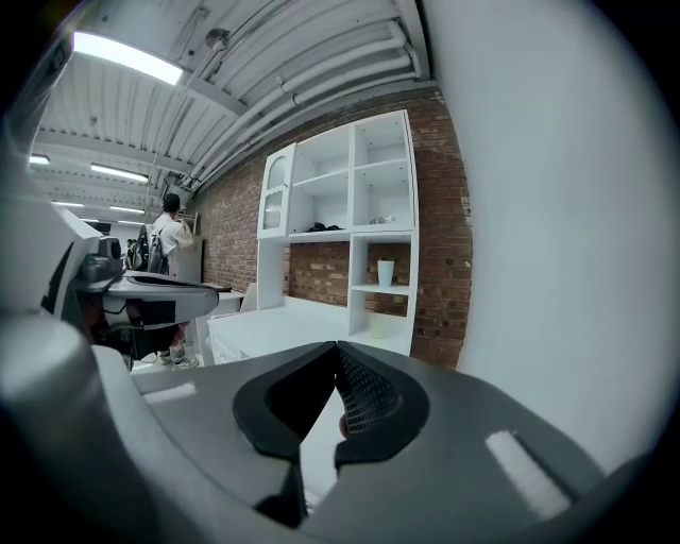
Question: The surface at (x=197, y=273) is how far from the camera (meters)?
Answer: approx. 2.255 meters

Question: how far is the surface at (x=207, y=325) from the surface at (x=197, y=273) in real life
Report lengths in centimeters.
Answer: approx. 167.1 centimeters

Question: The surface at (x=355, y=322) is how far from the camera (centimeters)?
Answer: approx. 80.6 centimeters

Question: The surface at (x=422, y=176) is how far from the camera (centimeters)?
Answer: approx. 85.3 centimeters

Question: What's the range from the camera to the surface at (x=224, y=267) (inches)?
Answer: approx. 77.0 inches

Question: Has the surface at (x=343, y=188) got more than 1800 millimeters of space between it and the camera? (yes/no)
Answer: no

